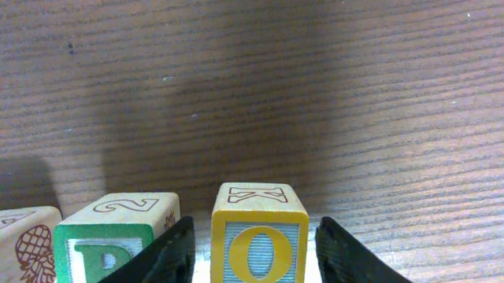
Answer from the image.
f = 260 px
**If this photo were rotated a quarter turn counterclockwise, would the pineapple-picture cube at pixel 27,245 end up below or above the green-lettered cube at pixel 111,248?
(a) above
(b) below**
(b)

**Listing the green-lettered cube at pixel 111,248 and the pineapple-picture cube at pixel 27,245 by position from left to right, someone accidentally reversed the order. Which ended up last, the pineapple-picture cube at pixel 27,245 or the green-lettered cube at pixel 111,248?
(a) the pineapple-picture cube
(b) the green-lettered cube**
(a)

